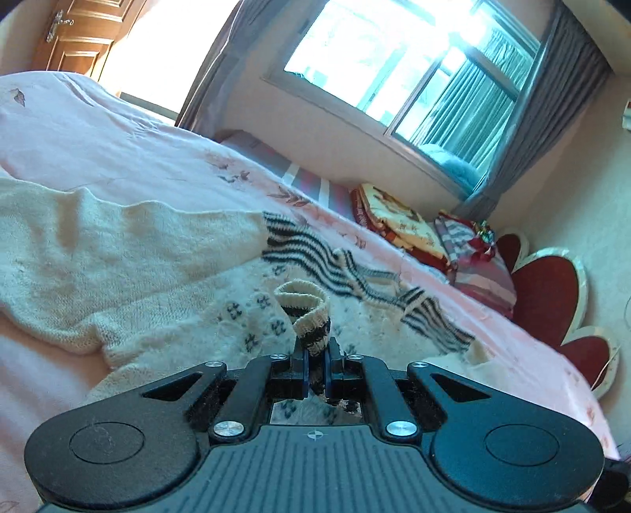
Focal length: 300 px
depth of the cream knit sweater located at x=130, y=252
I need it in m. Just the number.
0.18
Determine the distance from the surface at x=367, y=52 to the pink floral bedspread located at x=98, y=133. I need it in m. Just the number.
1.83
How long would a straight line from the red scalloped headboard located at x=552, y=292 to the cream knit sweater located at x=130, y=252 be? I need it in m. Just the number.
1.87
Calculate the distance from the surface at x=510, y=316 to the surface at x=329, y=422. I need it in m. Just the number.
1.58
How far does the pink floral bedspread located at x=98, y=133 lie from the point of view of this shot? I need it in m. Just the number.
0.27
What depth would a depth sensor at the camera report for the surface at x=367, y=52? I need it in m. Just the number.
1.48
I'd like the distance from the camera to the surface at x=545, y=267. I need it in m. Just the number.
1.40
